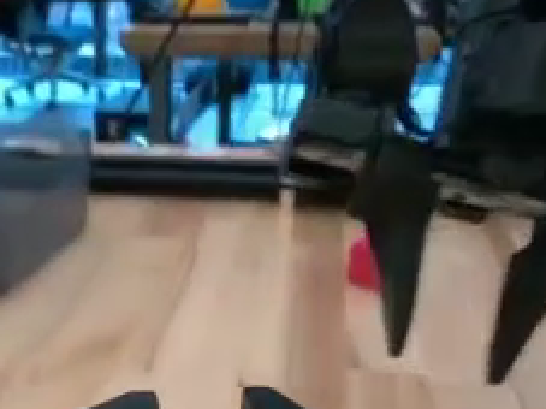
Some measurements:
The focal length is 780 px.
> State how much farther from the camera the point at 477,268 is than the point at 208,316. (Unit: meters)
0.098 m.
> State how much farther from the camera the point at 434,371 is than the point at 515,116. (Unit: meters)
0.129 m.
> State how much farther from the camera the point at 270,294 is than the point at 503,362. (Unit: meters)
0.199 m.
> Any idea how far the point at 434,371 is from the point at 515,116 in meters?
0.183 m
> Need depth of the point at 114,311 from the camera. (Unit: meters)
The camera is 0.516 m from the point at 114,311.
> The point at 503,362 and the point at 208,316: distance in meters?
~0.214 m
